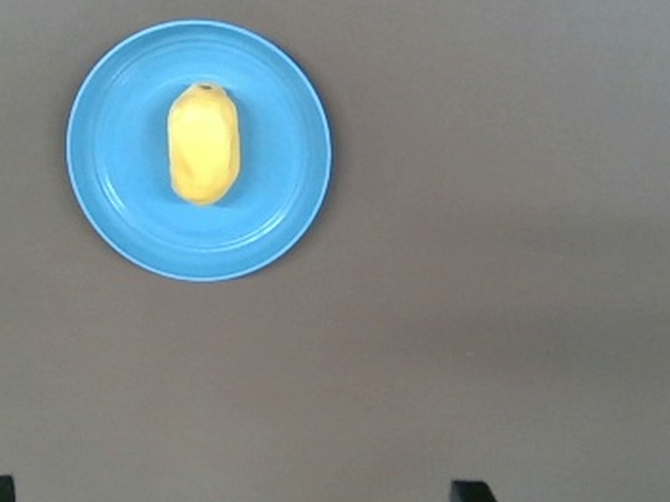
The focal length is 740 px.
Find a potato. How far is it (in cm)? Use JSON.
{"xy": [206, 139], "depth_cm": 51.5}
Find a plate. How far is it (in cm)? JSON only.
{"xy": [115, 196], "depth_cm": 57.3}
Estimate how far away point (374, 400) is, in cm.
62.9
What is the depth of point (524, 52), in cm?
55.3
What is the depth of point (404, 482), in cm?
65.1
